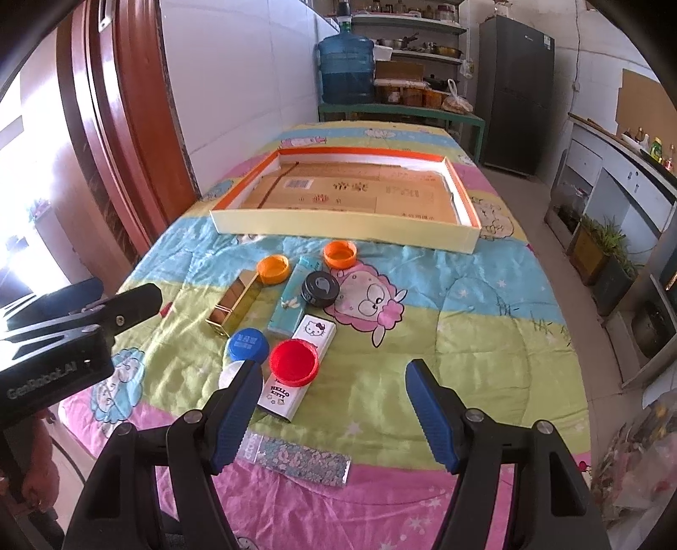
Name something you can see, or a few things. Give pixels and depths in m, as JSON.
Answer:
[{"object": "white Hello Kitty box", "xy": [280, 400], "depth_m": 0.150}, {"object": "teal box", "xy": [293, 296], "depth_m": 0.205}, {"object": "shallow cardboard tray", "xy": [338, 230], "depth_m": 0.259}, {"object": "flowered flat packet", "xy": [302, 459], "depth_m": 0.119}, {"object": "blue cap", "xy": [247, 343], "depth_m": 0.175}, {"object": "black round tin", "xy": [320, 288], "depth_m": 0.202}]

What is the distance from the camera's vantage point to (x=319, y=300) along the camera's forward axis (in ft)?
0.653

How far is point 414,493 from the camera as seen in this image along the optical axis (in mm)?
114

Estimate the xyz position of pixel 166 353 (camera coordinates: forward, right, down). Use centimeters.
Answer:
(18.3, -14.3, 4.9)

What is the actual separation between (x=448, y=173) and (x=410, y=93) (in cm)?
99.3

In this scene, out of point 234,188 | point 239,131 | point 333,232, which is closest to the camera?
point 333,232

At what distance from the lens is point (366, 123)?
675 millimetres

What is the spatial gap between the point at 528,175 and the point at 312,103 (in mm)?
2030

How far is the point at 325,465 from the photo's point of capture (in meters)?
0.116

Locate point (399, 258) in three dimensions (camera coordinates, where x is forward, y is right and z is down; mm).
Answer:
(243, 61, -36)

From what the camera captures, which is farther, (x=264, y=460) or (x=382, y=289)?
(x=382, y=289)

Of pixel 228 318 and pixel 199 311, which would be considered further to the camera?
pixel 199 311

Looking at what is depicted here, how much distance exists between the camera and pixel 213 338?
19.5 centimetres

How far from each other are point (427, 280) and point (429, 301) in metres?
0.024

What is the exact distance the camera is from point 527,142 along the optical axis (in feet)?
4.826

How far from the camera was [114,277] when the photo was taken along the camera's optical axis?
514 millimetres

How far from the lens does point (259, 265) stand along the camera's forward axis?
0.763ft

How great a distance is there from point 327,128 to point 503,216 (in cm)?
57.4
